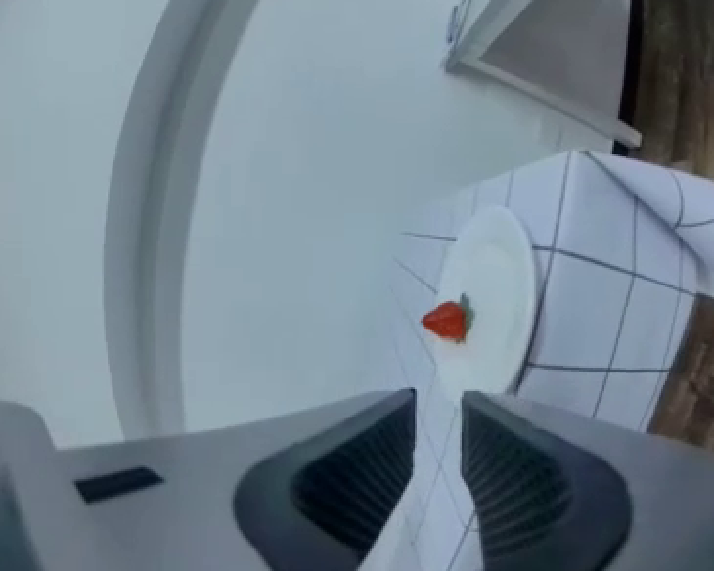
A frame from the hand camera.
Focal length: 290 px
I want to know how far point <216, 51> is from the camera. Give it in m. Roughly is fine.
0.67 meters
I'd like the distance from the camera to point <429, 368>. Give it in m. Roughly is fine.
0.32 meters
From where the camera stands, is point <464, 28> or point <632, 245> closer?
point <632, 245>
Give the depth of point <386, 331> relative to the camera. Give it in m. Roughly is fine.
0.65 meters
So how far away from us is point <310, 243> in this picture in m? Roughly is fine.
0.80 meters
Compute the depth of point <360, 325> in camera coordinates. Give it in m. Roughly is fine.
0.86 meters
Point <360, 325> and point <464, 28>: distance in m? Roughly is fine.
0.84 meters
